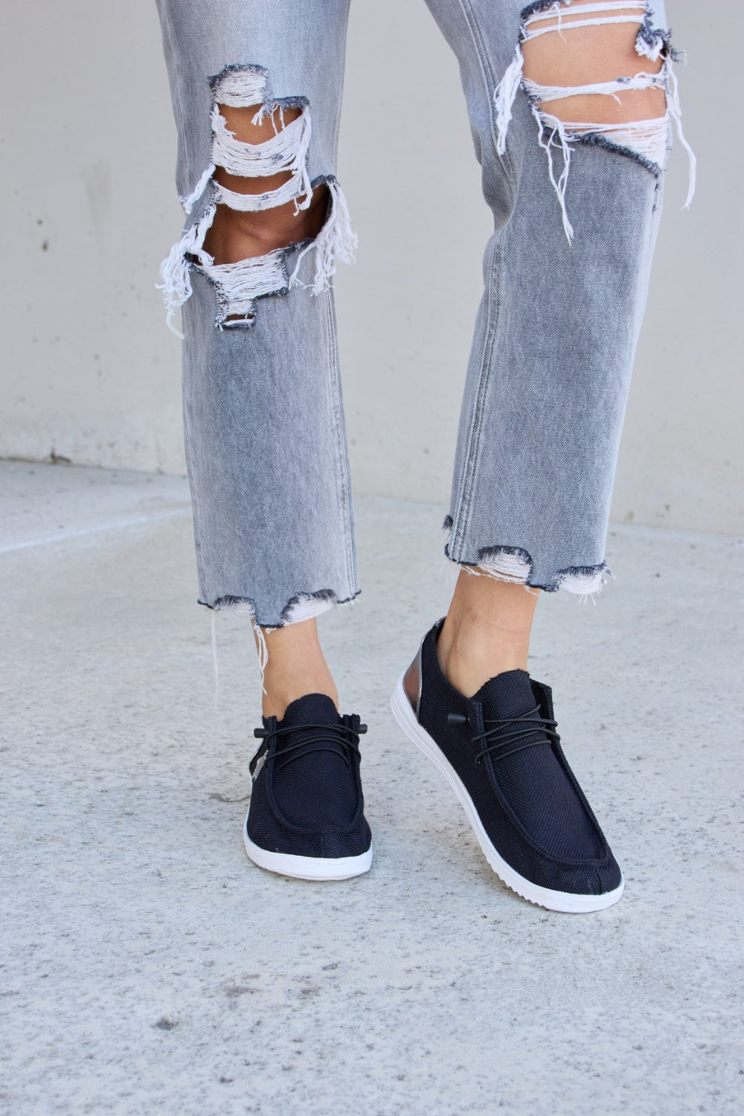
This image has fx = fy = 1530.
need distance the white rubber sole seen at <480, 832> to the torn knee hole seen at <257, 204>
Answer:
roughly 47.4 centimetres
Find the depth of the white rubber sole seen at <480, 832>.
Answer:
roughly 108.3 centimetres
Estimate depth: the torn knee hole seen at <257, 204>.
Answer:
roughly 108.6 centimetres
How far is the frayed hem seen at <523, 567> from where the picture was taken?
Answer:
roughly 106.5 centimetres
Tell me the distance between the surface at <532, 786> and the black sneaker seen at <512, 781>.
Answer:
roughly 1.4 centimetres
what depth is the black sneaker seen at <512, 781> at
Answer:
roughly 106.8 centimetres
